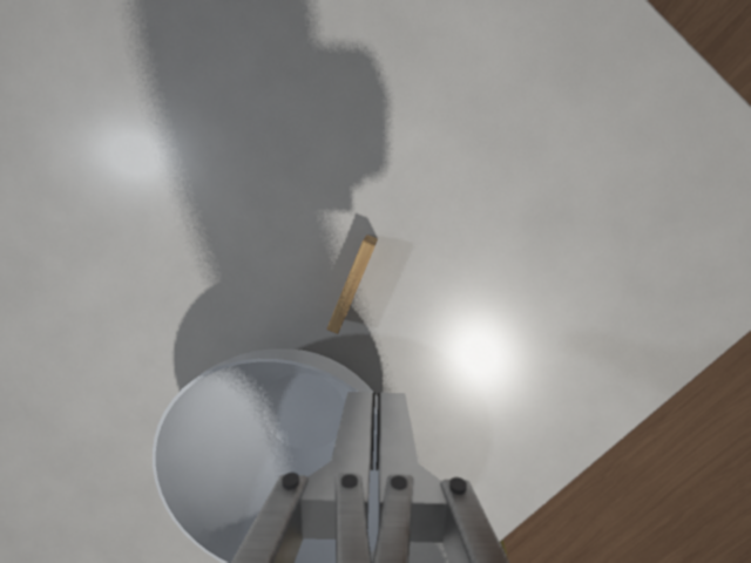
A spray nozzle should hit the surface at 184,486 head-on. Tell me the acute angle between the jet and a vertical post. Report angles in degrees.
About 77 degrees
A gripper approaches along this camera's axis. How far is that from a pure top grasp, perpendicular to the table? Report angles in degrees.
About 14 degrees
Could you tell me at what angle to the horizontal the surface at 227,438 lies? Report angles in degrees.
About 50 degrees
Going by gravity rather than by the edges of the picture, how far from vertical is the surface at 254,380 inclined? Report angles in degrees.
About 45 degrees
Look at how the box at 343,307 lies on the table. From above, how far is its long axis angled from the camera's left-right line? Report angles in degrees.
About 67 degrees
